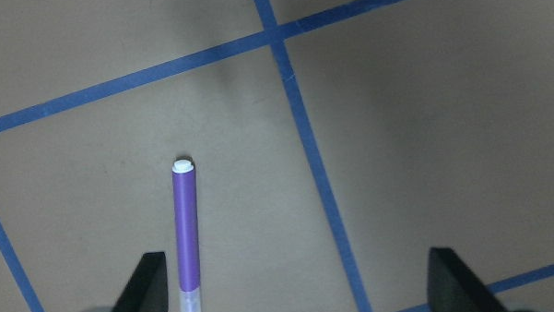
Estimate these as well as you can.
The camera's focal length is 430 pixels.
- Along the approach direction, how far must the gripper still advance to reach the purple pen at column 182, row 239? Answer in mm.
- It's 142 mm.
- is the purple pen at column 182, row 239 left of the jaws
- Yes
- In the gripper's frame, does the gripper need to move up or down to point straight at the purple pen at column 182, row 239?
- Go down.
